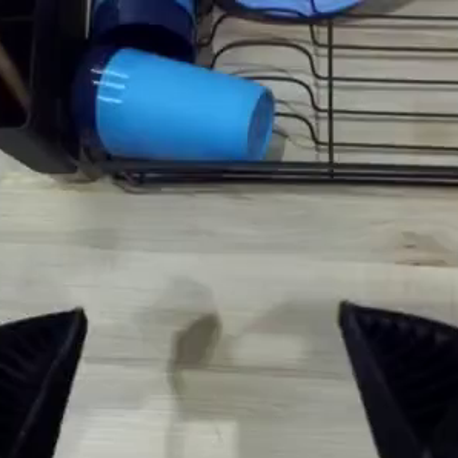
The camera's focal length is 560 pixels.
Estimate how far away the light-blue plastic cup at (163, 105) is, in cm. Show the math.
True size ≈ 13.1 cm
Opposite edges: (75, 99), (274, 114)
Size in pixels = sqrt((274 - 75)^2 + (114 - 99)^2) = 200 px
Depth = focal length * true size / size in pixels = 560 * 13.1 / 200 = 36.7 cm
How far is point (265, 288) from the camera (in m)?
0.437
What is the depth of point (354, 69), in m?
0.460
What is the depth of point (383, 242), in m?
0.438
